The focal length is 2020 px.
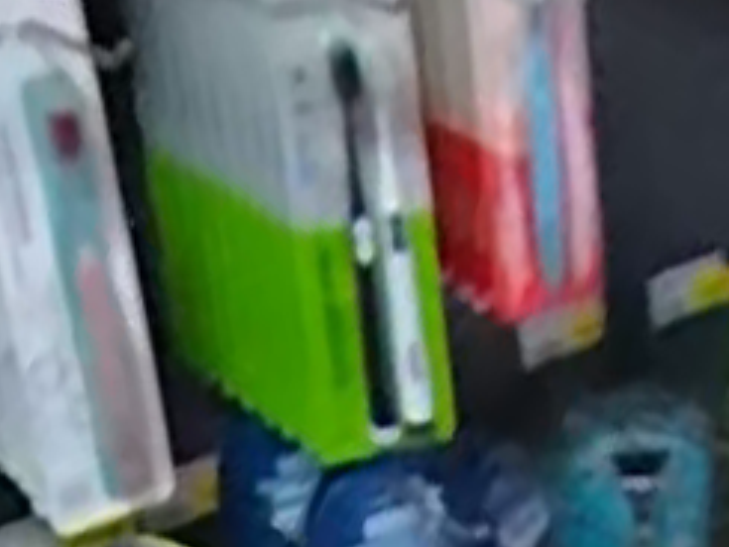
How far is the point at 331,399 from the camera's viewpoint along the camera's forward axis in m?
0.977

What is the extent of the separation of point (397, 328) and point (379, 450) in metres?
0.061

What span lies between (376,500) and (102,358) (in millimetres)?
162

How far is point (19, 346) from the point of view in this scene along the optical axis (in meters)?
0.915

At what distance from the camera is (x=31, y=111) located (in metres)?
0.890

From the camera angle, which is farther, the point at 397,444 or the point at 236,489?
the point at 236,489

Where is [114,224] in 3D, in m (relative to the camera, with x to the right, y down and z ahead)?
(-0.110, -0.021, 0.909)

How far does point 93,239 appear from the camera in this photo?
909 mm

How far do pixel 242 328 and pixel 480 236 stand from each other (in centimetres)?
15.2

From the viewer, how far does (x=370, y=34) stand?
0.913m

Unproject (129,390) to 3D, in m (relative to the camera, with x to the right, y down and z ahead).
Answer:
(-0.108, 0.055, 0.949)

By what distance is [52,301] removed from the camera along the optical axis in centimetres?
91.6

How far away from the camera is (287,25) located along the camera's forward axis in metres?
0.904

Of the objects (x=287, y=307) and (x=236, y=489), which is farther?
(x=236, y=489)

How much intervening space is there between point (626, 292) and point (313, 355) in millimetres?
465

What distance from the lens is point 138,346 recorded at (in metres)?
0.940

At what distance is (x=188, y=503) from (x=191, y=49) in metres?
0.284

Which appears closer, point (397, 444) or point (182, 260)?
point (397, 444)

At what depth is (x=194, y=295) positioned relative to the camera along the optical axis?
107.0 centimetres

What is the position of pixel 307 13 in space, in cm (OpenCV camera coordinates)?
(-2.4, -11.5, 90.2)

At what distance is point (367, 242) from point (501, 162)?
0.155 metres
